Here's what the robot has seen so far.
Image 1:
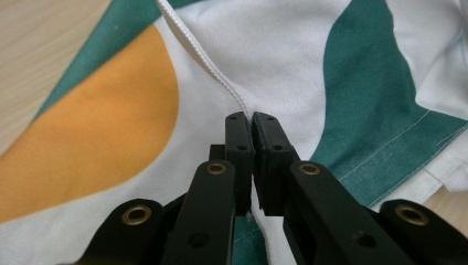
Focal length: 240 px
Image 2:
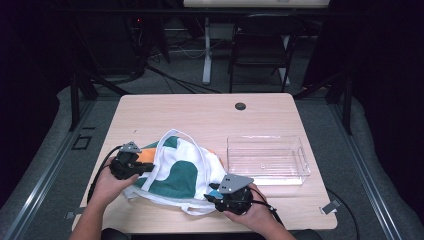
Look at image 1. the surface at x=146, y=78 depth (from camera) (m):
0.156
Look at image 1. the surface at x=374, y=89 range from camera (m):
0.173
